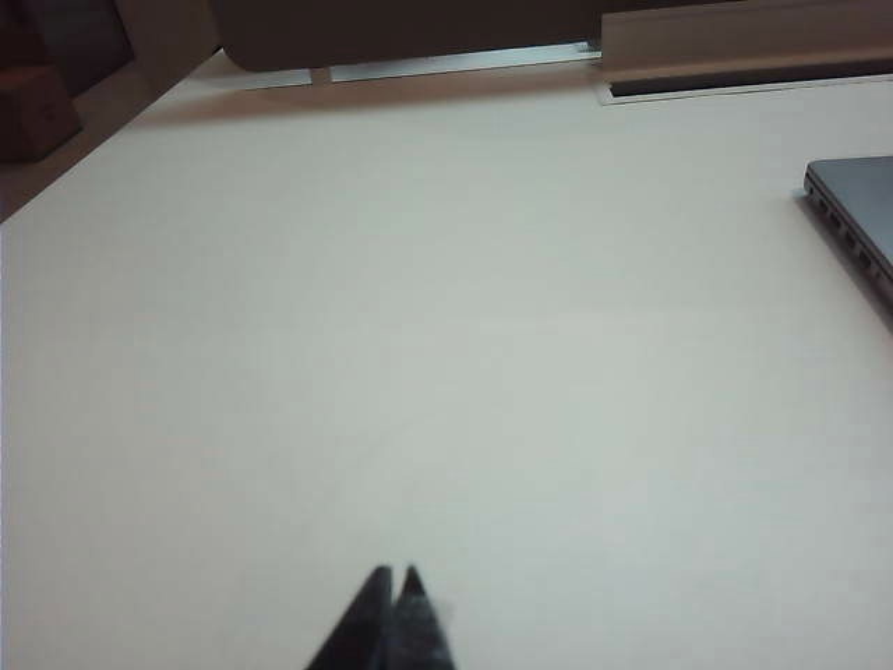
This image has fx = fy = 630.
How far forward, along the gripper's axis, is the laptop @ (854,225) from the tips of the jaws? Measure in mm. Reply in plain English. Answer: In the gripper's forward direction, the gap from the tips to the laptop @ (854,225) measures 273 millimetres.
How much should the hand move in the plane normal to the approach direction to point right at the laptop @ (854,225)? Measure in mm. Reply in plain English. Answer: Aligning the claw with the laptop @ (854,225) in gripper coordinates takes 224 millimetres to the right and 37 millimetres down.
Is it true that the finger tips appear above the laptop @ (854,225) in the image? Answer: No.
